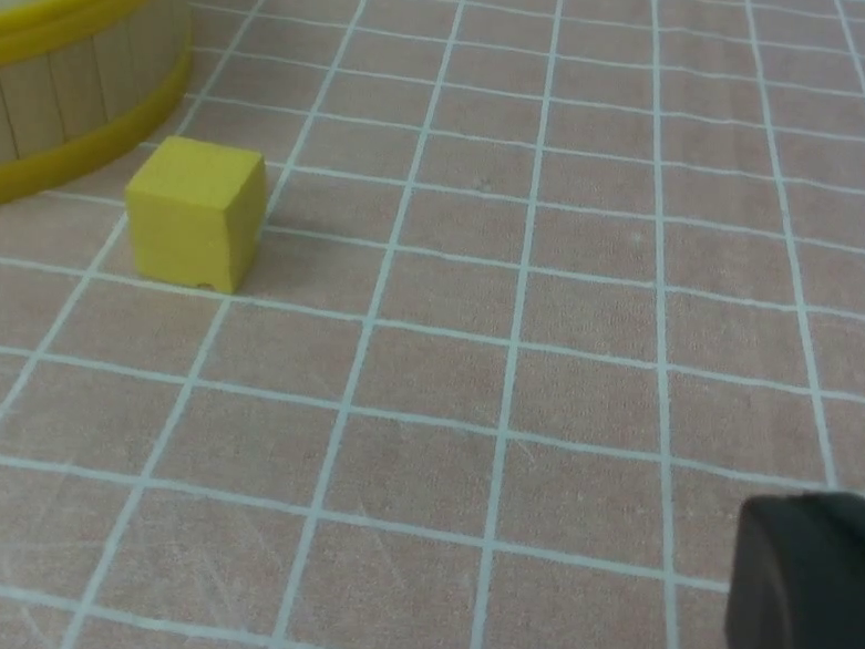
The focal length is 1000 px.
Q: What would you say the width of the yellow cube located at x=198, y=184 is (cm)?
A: 4.5
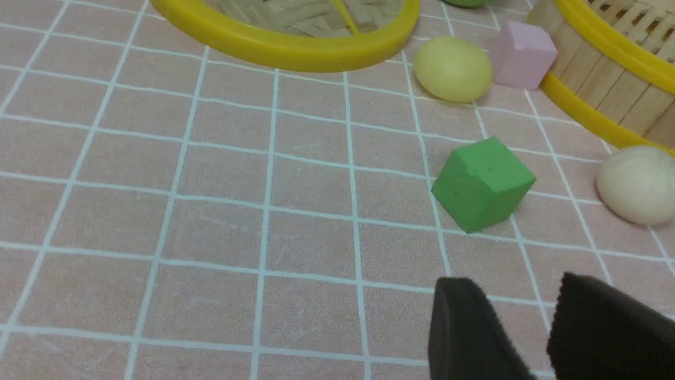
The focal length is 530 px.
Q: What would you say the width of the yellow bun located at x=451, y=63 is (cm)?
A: 5.4
